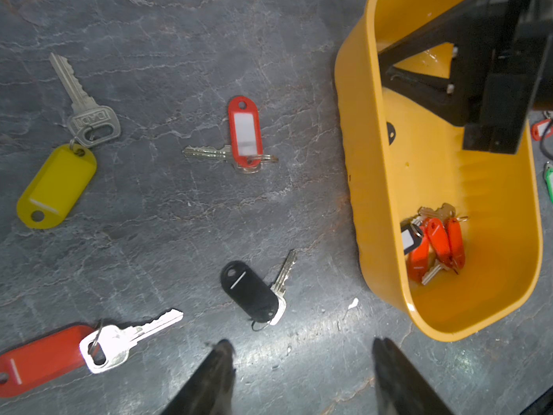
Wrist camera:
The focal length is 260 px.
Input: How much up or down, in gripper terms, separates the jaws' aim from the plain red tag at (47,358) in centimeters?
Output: 4.9 down
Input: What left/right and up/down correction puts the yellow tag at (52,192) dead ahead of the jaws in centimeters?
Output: 14.0 to the left, then 2.5 up
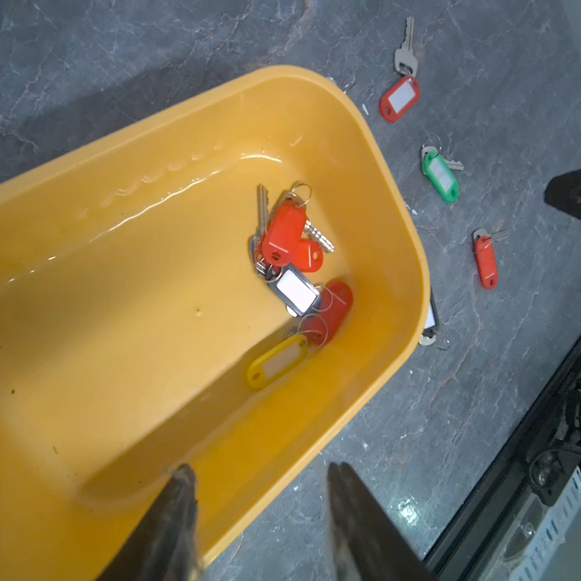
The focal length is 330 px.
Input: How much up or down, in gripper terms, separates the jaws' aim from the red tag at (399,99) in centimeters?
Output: 10.1 up
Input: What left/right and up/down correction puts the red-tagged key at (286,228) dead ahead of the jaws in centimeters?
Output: 1.6 to the right, then 2.5 up
